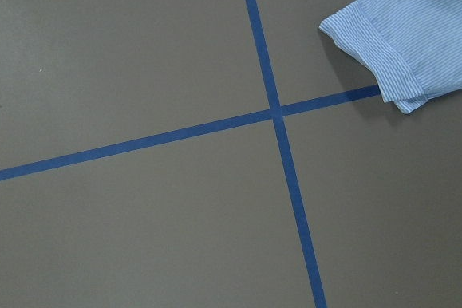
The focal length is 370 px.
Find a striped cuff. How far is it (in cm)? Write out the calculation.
Pixel: (353, 33)
Endpoints: (337, 13), (413, 109)
Apparent span = sqrt((413 - 337)^2 + (109 - 13)^2) = 122 px
Real span ≈ 11.1 cm
Distance = focal length * real span / apparent span = 370 * 11.1 / 122 = 33.7 cm
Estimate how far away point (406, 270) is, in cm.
33.1
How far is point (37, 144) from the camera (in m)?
0.37
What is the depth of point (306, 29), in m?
0.35
